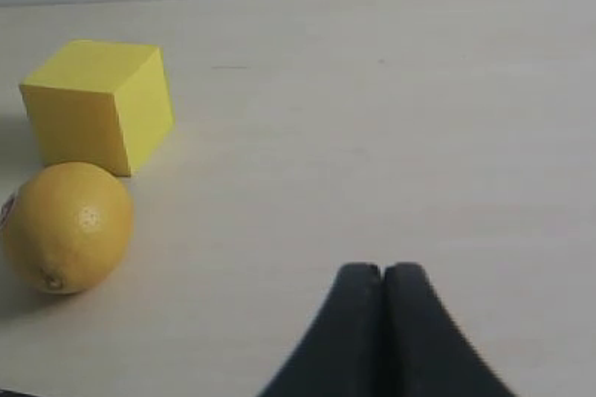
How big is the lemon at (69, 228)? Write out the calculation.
Real span: about 5.5 cm
Endpoints: (25, 184), (110, 269)
Apparent span = sqrt((110 - 25)^2 + (269 - 184)^2) = 120 px
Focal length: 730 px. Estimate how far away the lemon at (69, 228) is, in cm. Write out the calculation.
Distance = focal length * real span / apparent span = 730 * 5.5 / 120 = 33.5 cm
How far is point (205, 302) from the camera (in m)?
0.36
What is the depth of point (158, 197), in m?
0.42
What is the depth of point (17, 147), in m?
0.47
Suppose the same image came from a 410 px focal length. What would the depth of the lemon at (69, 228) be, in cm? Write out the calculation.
Distance = focal length * real span / apparent span = 410 * 5.5 / 120 = 18.8 cm
